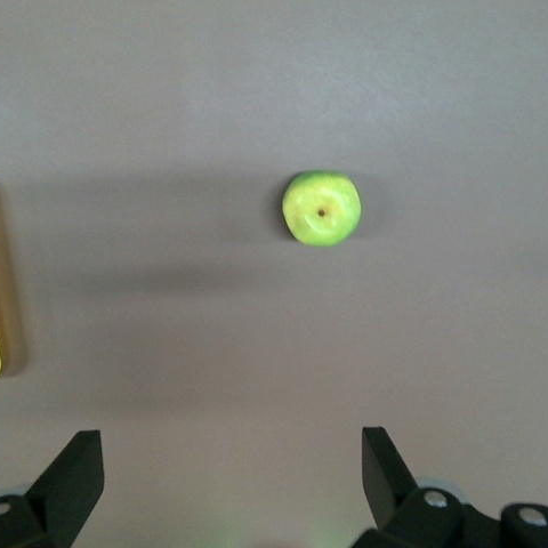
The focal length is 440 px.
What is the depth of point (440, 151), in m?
0.478
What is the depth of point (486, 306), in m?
0.533
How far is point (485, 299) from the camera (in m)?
0.530
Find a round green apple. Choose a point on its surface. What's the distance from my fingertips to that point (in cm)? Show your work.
Where the fingertips would meet: pixel (232, 436), depth ≈ 16.4 cm
Round green apple: pixel (321, 202), depth ≈ 43.3 cm
Forward = object depth − fingertip depth = 43.3 − 16.4 = 26.9 cm
Right of the fingertips ≈ 6.9 cm
Down from the fingertips ≈ -13.1 cm
Straight-line distance = √(forward² + right² + down²) = √(26.9² + 6.9² + (-13.1)²) = 30.7 cm
